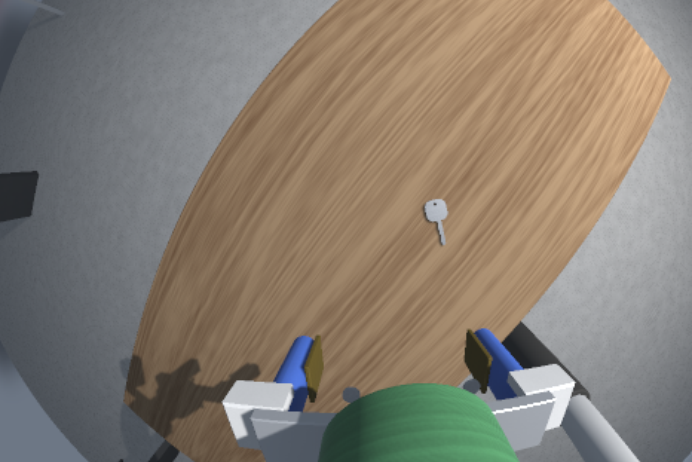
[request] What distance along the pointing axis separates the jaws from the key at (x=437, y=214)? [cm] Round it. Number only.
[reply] 24
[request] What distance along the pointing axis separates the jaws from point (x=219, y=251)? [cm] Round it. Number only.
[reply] 26
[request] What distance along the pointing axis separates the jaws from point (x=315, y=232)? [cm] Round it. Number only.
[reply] 25
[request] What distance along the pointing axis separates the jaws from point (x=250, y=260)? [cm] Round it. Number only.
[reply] 25
